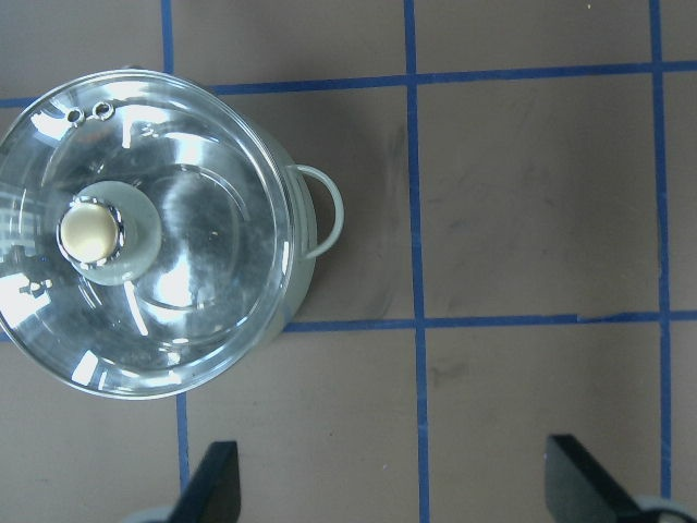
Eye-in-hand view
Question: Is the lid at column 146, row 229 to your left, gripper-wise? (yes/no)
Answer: Yes

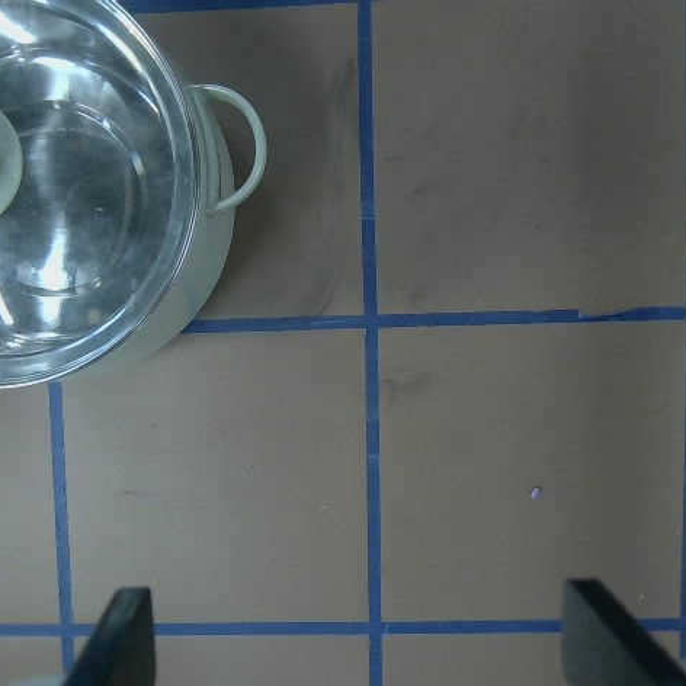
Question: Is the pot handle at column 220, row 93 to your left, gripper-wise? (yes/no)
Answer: Yes

